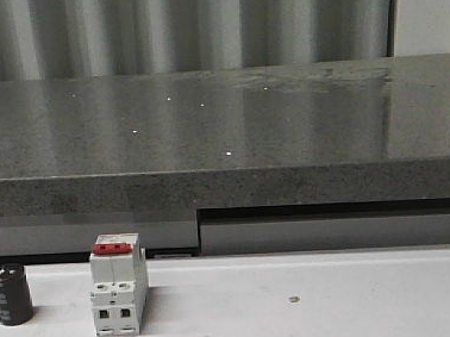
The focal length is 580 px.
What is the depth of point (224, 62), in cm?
110.6
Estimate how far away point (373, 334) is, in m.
0.459
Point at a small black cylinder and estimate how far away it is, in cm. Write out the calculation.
Position in the image: (8, 281)
Endpoints: (4, 264), (17, 324)
Apparent size = √((17 - 4)² + (324 - 264)²) = 61 px
True size ≈ 5.2 cm
Distance = focal length × true size / apparent size = 580 × 5.2 / 61 = 49.4 cm
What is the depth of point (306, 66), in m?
1.062
